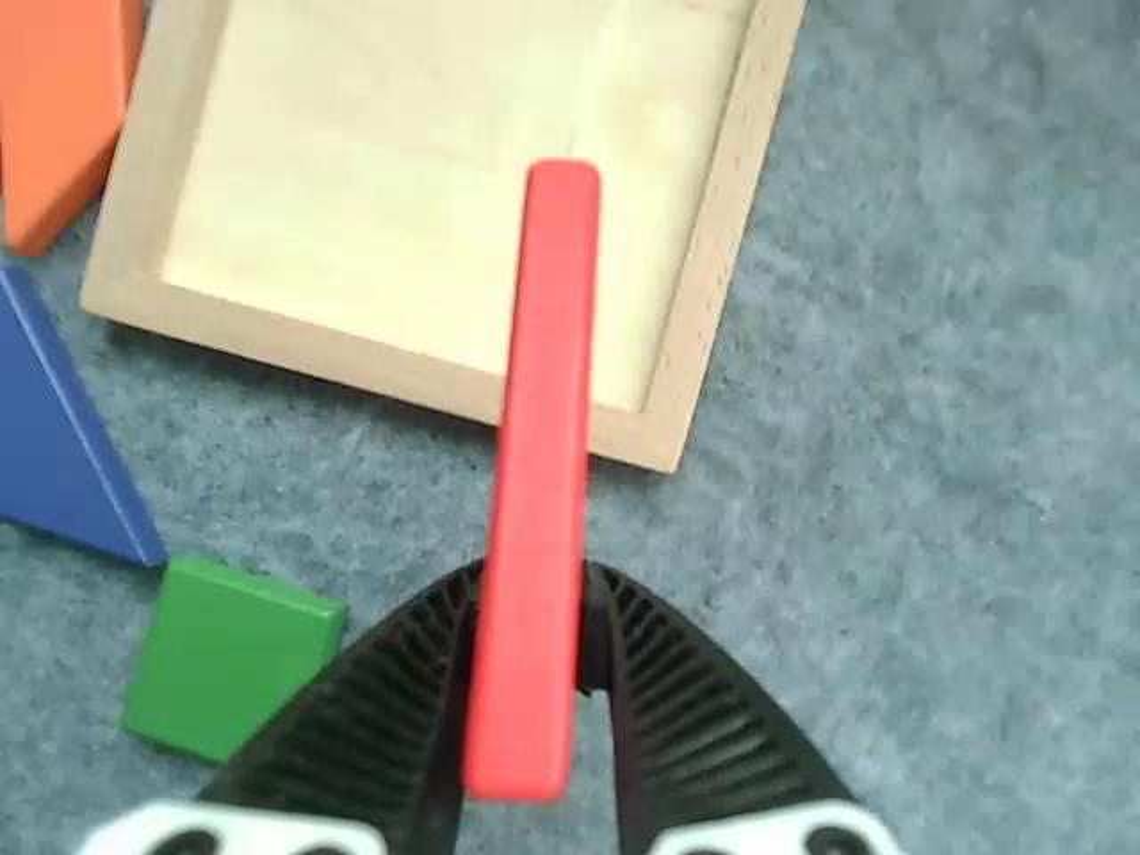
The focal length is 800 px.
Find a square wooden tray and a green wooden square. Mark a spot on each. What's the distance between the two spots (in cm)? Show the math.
Square wooden tray: pixel (310, 214), depth ≈ 16.3 cm
Green wooden square: pixel (236, 640), depth ≈ 15.7 cm
Offset across the image ≈ 8.5 cm
Depth offset = 16.3 − 15.7 = 0.6 cm
Total distance = √(offset across the image² + depth offset²) = √(8.5² + 0.6²) = 8.5 cm
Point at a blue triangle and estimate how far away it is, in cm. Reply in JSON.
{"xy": [68, 488], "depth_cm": 15.7}
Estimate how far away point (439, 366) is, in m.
0.156
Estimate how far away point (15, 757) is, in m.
0.167
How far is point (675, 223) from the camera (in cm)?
16.2
